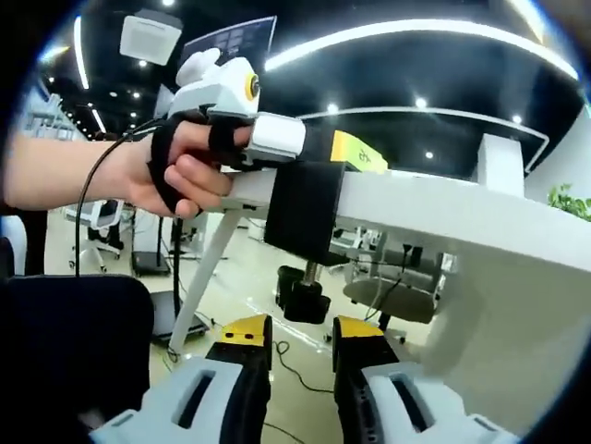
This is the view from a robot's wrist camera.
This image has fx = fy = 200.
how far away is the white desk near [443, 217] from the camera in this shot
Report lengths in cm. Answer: 7.1
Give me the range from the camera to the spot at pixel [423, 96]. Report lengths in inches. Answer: 84.7
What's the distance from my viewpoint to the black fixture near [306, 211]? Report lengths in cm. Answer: 10.7
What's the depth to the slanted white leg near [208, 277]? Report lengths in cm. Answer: 63.5
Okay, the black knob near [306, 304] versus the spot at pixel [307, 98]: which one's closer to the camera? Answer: black knob near [306, 304]
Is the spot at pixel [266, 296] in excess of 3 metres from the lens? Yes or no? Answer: no
